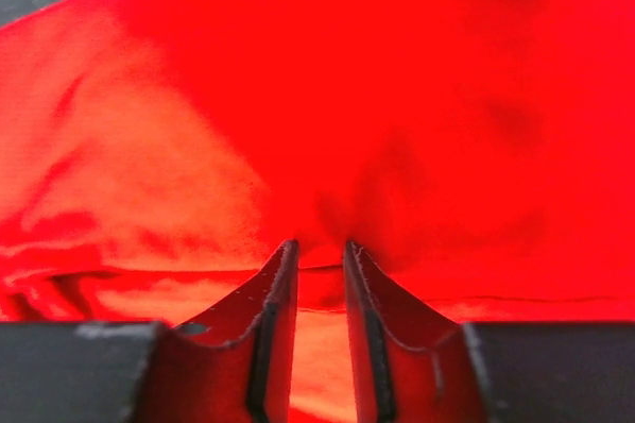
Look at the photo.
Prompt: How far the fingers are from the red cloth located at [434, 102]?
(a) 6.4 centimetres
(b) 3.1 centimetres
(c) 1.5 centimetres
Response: a

